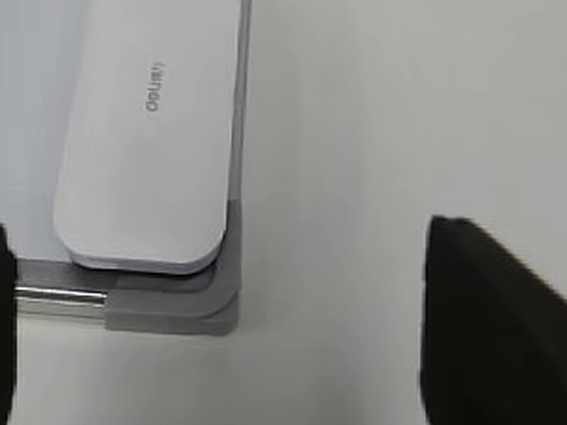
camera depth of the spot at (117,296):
32.8 centimeters
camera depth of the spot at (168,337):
33.9 centimeters
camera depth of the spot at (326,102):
39.6 centimeters
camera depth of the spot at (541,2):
43.8 centimeters
